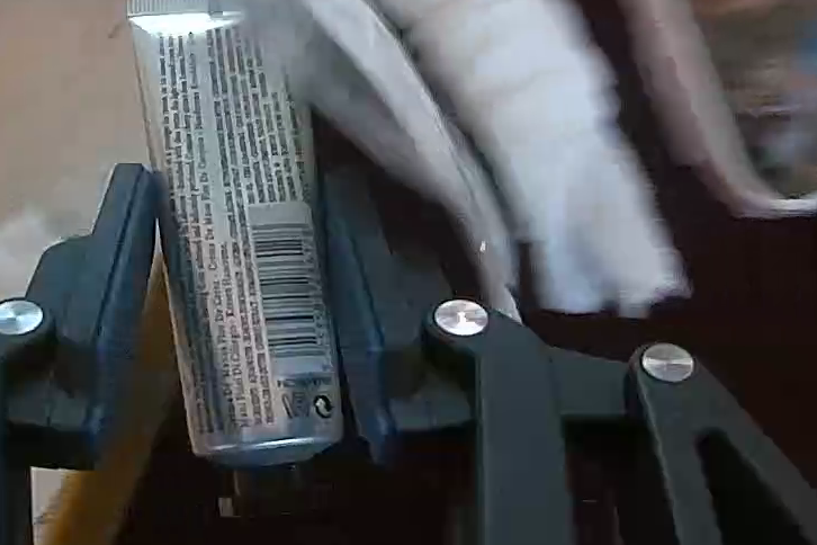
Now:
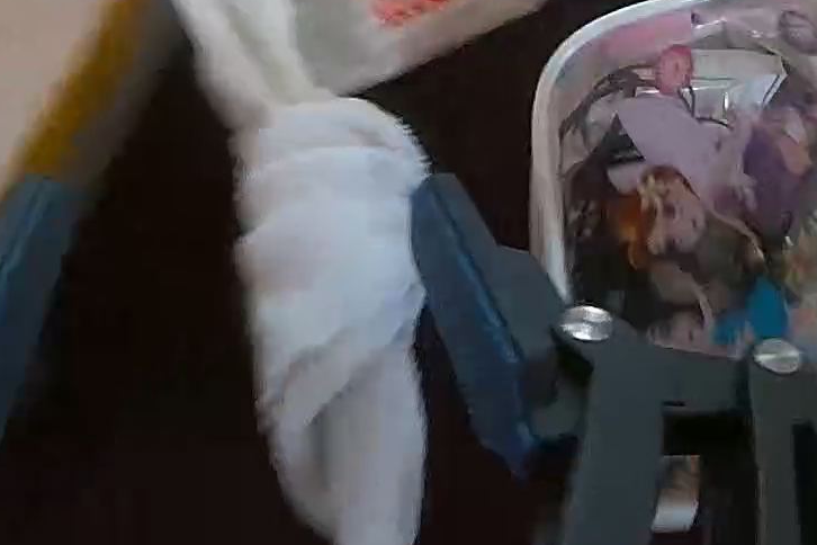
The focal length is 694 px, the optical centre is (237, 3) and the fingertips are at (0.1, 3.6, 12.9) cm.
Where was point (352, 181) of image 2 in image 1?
[542, 17]
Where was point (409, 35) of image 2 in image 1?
out of view
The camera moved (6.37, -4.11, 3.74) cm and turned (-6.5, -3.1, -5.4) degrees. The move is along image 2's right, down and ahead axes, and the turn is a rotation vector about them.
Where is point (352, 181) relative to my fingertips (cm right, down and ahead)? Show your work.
Match in image 1: (542, 17)
Lens distortion: too large to triangulate
Estimated depth ≈ 12.5 cm
Right of the camera = (x - centre x) × depth / focal length = (352 - 237) × 12.5 / 694 = 2.1 cm
Down from the camera = (y - centre y) × depth / focal length = (181 - 3) × 12.5 / 694 = 3.2 cm
From the fingertips = (right, down, depth) - fingertips = (2.1, 3.2, 12.5) - (0.1, 3.6, 12.9) = (2.0, -0.4, -0.4) cm
Between the fingers? maybe
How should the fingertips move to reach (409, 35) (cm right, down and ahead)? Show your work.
Match in image 1: out of view, so can't triangulate
Estimated depth ≈ 17.5 cm
Right of the camera = (x - centre x) × depth / focal length = (409 - 237) × 17.5 / 694 = 4.3 cm
Down from the camera = (y - centre y) × depth / focal length = (35 - 3) × 17.5 / 694 = 0.8 cm
From the fingertips = (right, down, depth) - fingertips = (4.3, 0.8, 17.5) - (0.1, 3.6, 12.9) = (4.2, -2.8, 4.6) cm
Between the fingers? no
